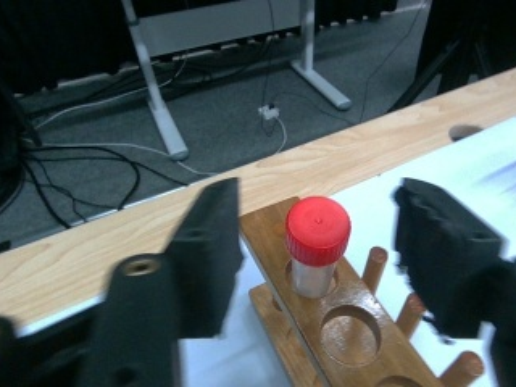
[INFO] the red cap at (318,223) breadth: 0.020 m.
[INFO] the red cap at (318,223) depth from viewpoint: 0.110 m.
